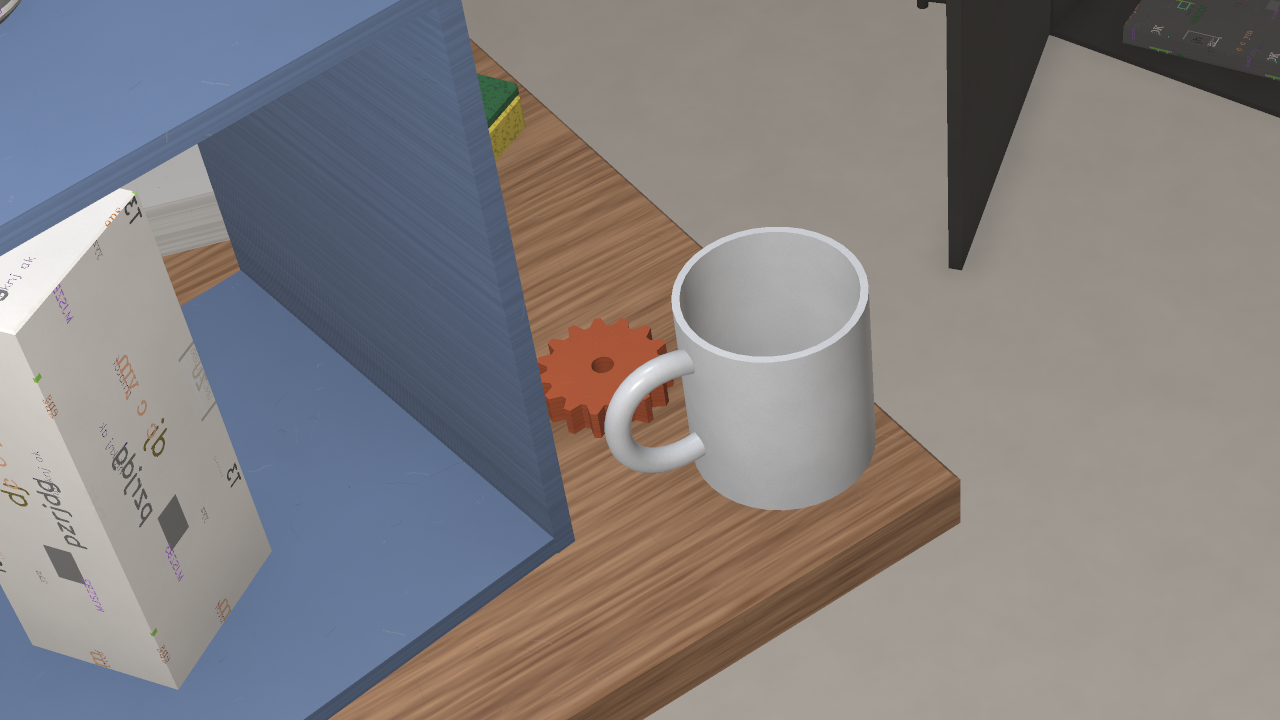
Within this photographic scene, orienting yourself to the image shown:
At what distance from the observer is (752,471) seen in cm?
77.8

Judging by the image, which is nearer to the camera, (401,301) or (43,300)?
(43,300)

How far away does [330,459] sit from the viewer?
32.46 inches

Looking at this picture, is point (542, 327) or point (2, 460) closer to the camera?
point (2, 460)

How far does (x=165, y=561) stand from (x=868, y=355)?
26.7cm

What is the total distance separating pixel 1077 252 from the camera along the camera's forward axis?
2.103m

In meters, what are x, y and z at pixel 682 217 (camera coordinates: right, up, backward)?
(0.046, 0.154, -2.211)

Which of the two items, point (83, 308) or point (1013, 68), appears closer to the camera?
point (83, 308)

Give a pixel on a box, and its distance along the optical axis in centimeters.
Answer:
(114, 455), 68.2 centimeters

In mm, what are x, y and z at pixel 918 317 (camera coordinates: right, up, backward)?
(280, 43, -2062)

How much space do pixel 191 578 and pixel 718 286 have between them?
22.7 cm

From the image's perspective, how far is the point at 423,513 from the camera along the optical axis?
798 millimetres

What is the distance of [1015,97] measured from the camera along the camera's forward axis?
2.220 meters

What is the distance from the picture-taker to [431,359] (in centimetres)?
78.0

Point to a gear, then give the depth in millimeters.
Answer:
(597, 373), 835 millimeters

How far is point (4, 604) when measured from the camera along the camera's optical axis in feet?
2.591

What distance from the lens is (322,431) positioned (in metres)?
0.836

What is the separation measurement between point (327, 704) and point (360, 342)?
163 millimetres

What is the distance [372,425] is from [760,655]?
1005 mm
